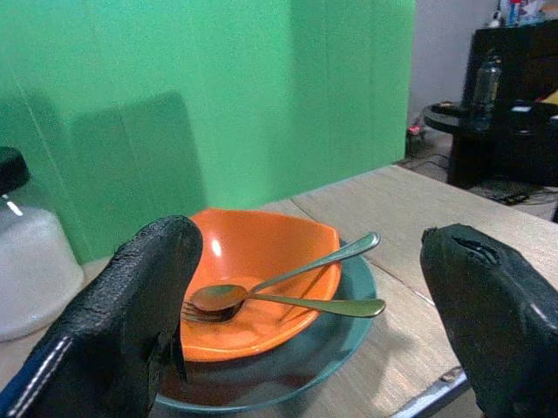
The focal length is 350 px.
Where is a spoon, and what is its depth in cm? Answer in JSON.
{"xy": [220, 296], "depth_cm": 30.8}
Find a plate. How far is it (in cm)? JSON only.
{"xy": [247, 383], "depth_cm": 23.6}
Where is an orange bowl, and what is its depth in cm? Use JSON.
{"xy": [237, 256], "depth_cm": 35.3}
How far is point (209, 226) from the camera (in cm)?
36.2
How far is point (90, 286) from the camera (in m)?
0.065
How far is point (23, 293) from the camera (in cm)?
31.5
